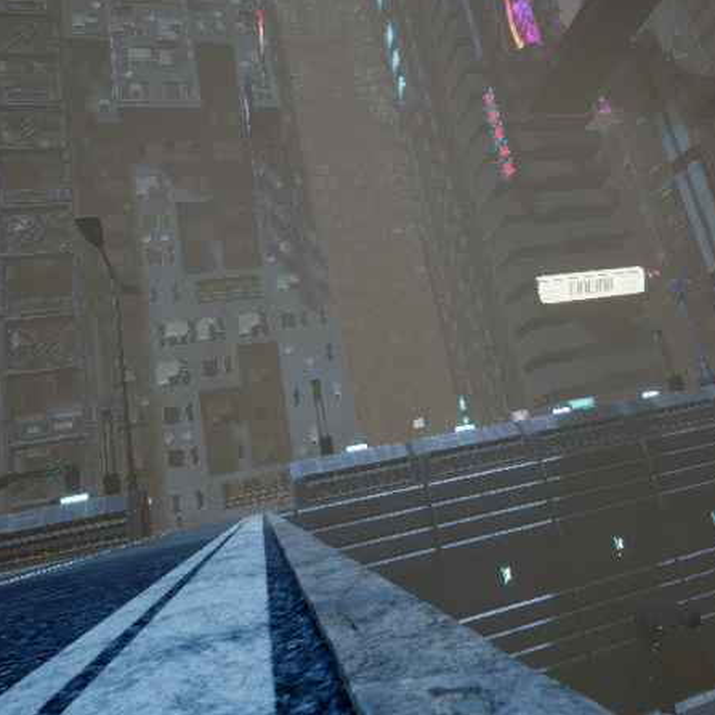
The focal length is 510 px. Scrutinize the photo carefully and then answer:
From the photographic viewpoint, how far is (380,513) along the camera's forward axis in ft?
75.1

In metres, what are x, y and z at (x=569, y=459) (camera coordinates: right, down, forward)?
(10.62, 5.10, 24.99)

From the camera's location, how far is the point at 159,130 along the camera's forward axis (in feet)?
135

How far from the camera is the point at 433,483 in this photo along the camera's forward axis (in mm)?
23528

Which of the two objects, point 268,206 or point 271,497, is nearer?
point 271,497

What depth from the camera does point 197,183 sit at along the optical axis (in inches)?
1623

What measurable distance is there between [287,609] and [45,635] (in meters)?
1.16

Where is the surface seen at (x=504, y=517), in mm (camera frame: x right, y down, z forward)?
(6921, 7515, 23618)

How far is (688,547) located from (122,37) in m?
50.5

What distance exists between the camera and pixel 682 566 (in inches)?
964

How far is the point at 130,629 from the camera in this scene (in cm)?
194

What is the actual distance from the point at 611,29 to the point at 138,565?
46.8m

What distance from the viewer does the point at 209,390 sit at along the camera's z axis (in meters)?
37.0

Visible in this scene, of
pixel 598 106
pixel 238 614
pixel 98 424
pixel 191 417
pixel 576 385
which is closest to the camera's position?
pixel 238 614

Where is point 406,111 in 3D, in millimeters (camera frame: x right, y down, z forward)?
(5252, -25778, 54337)

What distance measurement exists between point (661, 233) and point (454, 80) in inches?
1037

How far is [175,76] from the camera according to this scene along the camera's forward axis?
4001 centimetres

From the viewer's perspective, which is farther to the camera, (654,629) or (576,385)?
(576,385)

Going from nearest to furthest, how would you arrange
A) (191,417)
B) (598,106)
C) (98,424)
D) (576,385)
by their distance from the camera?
1. (98,424)
2. (191,417)
3. (576,385)
4. (598,106)

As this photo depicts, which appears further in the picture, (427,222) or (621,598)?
(427,222)

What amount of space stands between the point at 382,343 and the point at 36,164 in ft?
134

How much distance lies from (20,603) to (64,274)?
37.2 m

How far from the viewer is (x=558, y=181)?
45.8m
